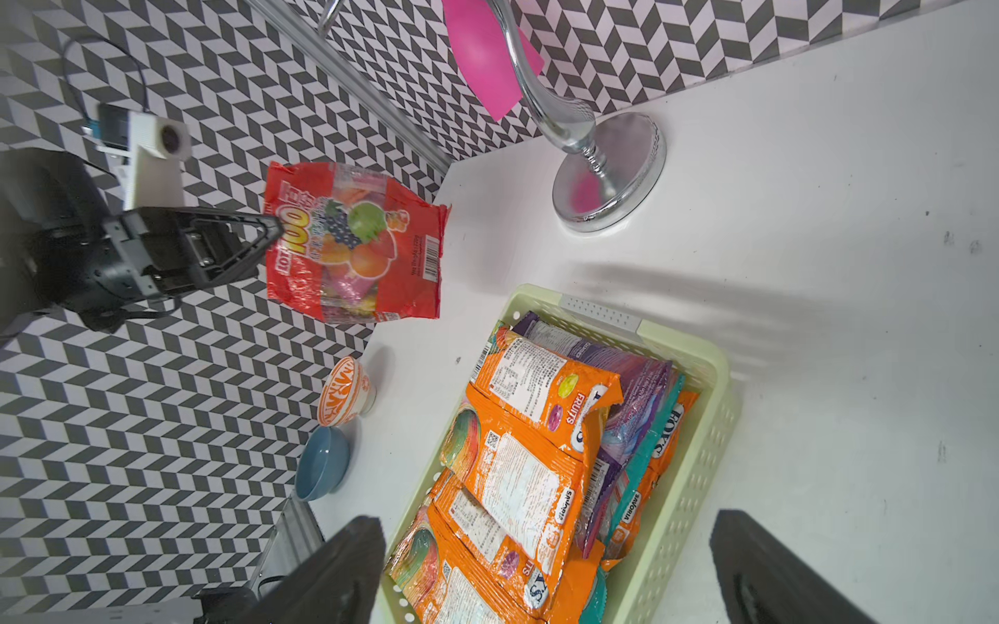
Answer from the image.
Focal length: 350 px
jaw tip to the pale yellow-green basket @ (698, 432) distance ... 15.2 centimeters.
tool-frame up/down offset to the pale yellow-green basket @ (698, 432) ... Down by 5.8 centimeters.
